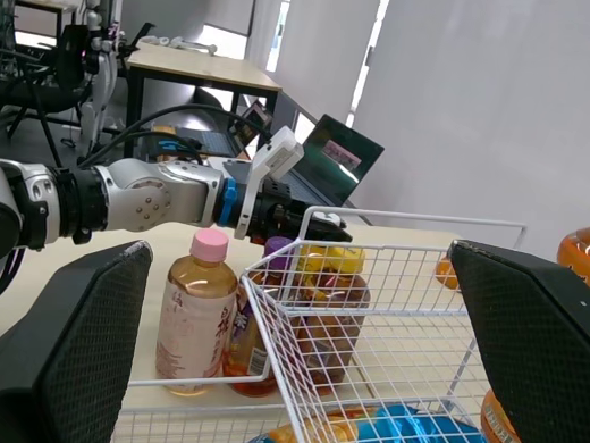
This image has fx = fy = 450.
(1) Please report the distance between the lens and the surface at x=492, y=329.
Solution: 3 inches.
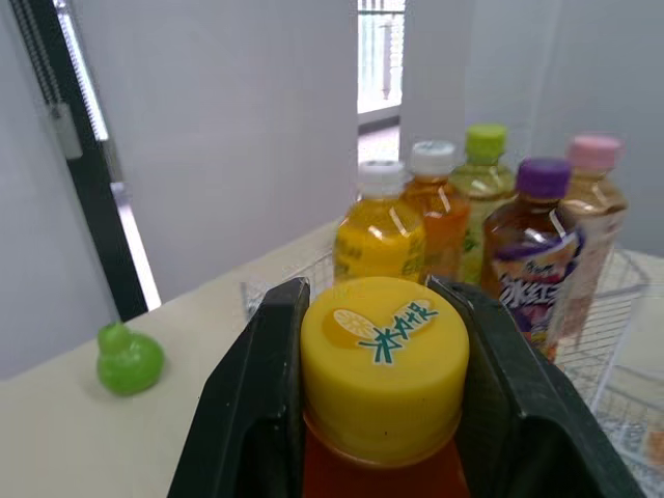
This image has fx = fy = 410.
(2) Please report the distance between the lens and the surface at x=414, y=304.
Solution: 3 inches.
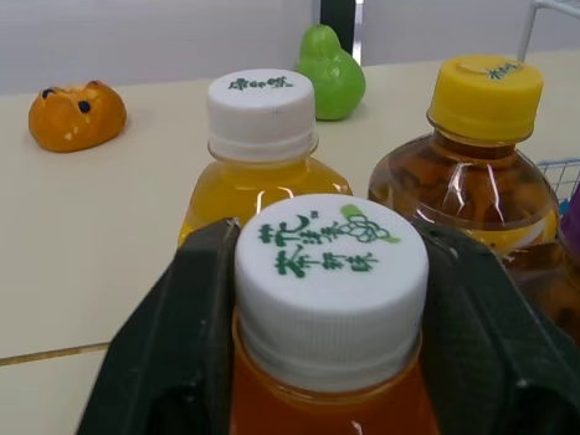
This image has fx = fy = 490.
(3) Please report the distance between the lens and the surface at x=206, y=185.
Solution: 5 inches.
